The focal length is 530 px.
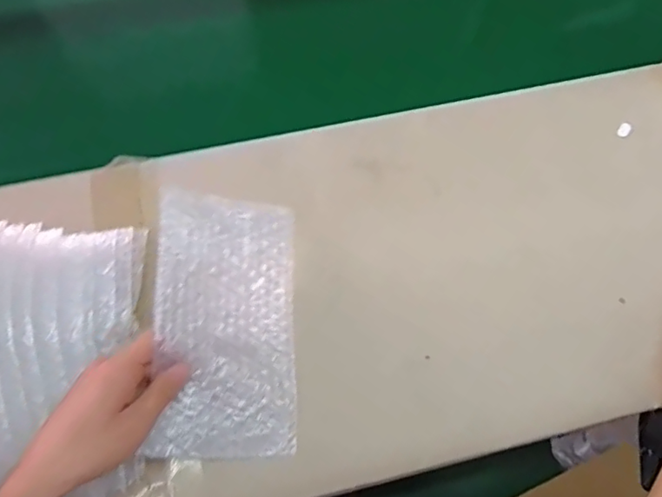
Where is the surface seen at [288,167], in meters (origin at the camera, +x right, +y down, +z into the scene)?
(-0.042, -0.081, 0.531)

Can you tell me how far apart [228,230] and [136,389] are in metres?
0.15

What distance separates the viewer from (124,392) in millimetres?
382

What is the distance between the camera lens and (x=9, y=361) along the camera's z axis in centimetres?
39.9

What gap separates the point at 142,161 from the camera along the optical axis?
1.763ft

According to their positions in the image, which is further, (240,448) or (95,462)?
(240,448)

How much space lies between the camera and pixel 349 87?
66.7cm

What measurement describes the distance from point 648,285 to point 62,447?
0.51 m

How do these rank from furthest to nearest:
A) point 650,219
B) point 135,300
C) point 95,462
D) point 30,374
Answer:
1. point 650,219
2. point 135,300
3. point 30,374
4. point 95,462

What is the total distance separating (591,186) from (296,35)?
0.36 metres

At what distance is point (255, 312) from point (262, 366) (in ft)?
0.15

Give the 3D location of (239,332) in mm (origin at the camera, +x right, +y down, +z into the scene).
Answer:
(-78, 71, 454)

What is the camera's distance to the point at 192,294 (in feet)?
1.43

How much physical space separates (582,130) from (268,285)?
1.208ft

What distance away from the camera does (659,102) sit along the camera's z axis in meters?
0.57

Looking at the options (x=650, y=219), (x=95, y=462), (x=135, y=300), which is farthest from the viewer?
(x=650, y=219)

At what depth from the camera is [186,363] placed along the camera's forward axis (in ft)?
1.38

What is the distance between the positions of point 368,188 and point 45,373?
0.32m

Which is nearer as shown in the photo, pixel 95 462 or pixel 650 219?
pixel 95 462

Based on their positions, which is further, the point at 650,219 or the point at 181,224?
the point at 650,219

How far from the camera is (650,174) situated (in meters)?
0.54

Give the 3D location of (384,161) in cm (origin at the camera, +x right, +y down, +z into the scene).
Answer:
(5.4, -8.8, 53.6)

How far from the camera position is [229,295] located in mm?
457
